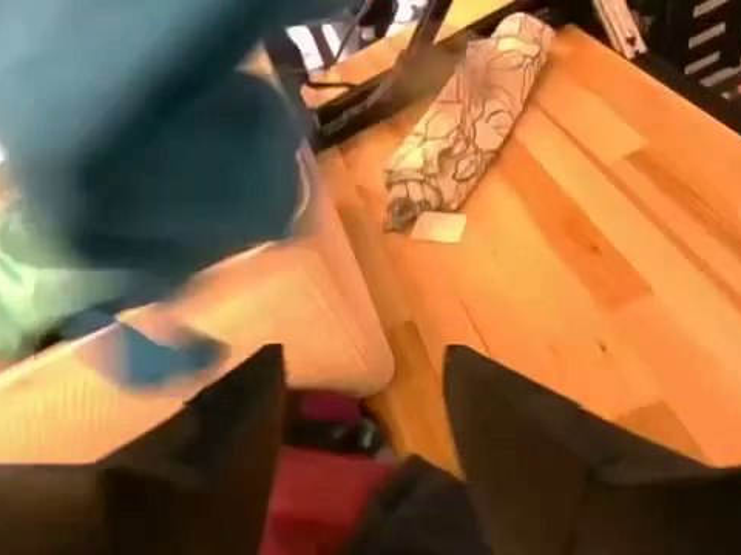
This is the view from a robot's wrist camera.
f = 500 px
which way to nudge the arm for the fabric @ <439, 162>, left or right
Answer: Right
How far ahead of your fingertips is the fabric @ <439, 162>, counting only the way the gripper faces in inches?
Answer: 16.0 inches
